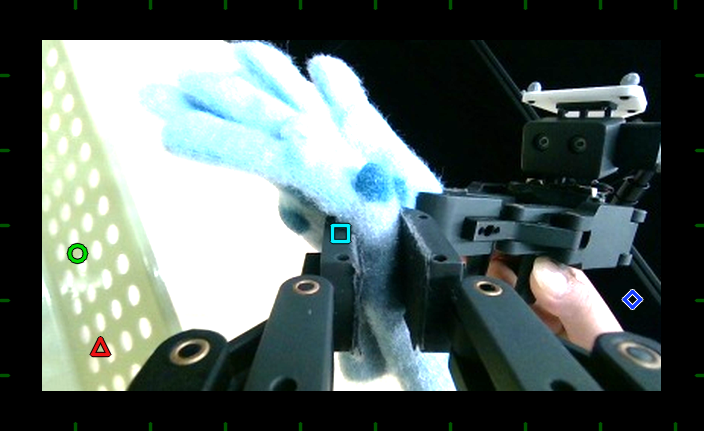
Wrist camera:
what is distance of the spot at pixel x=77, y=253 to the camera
Estimated at 6.3 inches.
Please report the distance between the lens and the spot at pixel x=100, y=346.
The spot at pixel x=100, y=346 sits about 6.0 inches away.
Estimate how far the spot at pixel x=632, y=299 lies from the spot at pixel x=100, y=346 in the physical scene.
About 59.3 inches apart.
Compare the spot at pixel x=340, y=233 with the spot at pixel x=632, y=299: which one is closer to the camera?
It looks like the spot at pixel x=340, y=233 is nearer.
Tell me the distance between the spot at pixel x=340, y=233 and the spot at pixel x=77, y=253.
Best guess: 5.9 inches.
